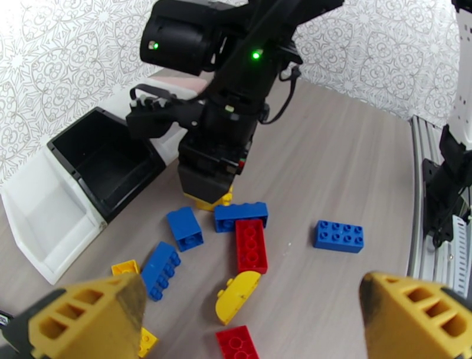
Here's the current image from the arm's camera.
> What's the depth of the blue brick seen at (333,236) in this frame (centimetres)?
27.9cm.
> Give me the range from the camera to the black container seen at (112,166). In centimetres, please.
36.6cm.
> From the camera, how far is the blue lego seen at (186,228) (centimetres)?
26.8cm.
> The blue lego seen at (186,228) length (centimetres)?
4.8cm.
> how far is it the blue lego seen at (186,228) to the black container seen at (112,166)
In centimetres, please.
20.0cm.
